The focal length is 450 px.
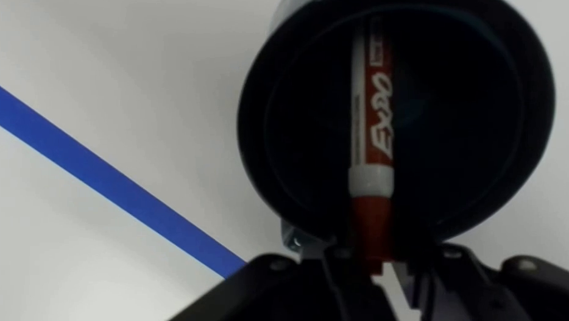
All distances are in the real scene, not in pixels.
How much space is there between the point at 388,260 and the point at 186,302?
0.229 meters

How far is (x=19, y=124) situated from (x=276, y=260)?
0.209 metres

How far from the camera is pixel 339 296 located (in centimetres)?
9.8

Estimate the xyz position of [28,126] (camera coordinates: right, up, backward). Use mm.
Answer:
(-147, 19, -258)

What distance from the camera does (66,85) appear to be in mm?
243

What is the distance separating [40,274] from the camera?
0.326 metres

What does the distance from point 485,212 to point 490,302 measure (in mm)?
79

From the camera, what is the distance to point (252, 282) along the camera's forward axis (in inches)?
4.34

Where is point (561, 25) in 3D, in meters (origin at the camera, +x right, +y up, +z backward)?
(0.133, 0.065, -0.219)

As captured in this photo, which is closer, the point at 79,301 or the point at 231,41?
the point at 231,41

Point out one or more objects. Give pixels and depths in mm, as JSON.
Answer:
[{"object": "Expo marker", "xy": [373, 139], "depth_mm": 167}]

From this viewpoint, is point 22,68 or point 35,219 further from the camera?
point 35,219

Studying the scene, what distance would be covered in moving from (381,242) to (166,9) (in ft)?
0.496

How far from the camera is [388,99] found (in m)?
0.172

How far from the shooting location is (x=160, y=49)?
9.10 inches

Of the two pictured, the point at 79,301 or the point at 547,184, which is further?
the point at 79,301

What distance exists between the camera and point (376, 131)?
16.8 centimetres

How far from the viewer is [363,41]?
7.04 inches
